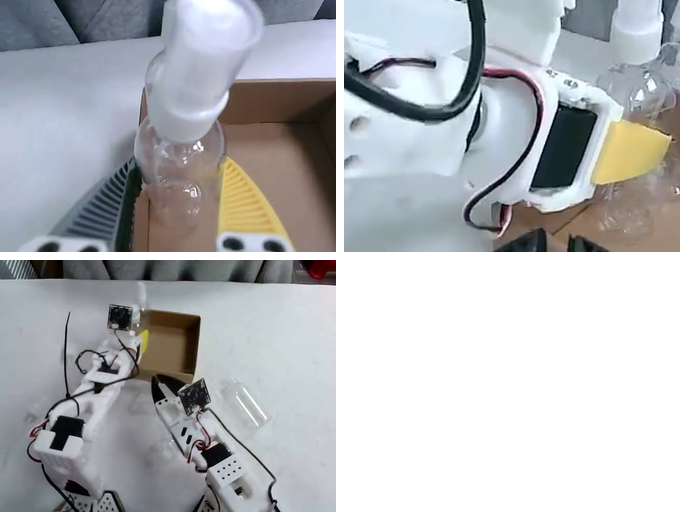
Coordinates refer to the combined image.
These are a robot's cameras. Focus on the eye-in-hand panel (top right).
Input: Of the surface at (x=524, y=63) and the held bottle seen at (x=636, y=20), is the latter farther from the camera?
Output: yes
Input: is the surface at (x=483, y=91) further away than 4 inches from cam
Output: yes
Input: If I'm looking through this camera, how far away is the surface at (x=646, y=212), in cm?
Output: 29.2 centimeters
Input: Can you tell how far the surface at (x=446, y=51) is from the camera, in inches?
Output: 18.6 inches
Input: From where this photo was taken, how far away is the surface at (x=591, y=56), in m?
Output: 0.460 meters
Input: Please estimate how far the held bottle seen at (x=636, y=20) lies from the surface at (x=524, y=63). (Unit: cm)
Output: 6.8 centimeters
